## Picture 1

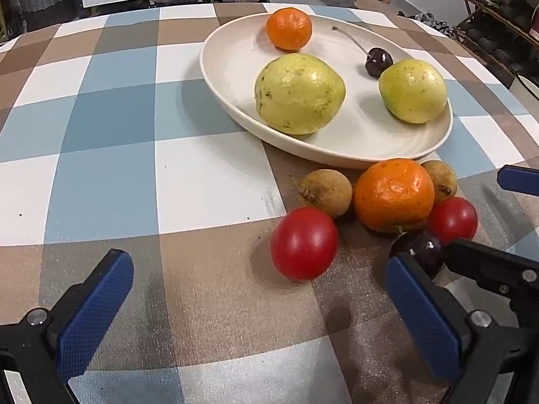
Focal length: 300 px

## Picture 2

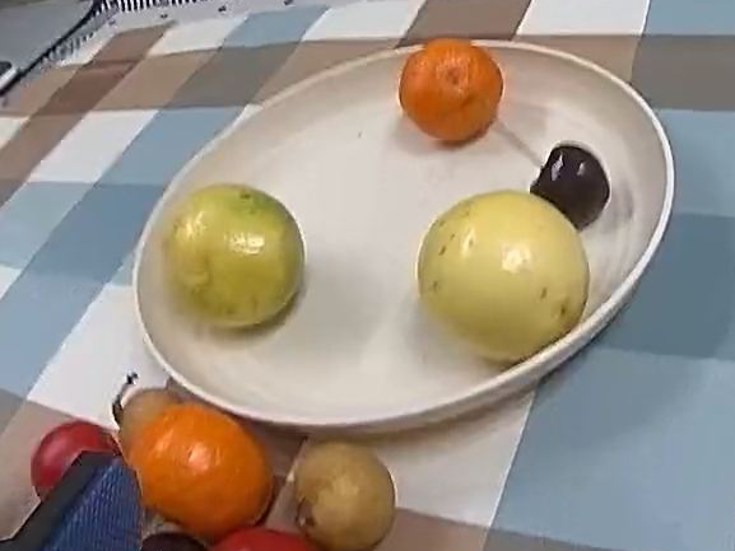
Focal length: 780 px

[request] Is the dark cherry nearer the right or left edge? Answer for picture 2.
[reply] Right.
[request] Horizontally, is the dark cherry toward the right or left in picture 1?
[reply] Right.
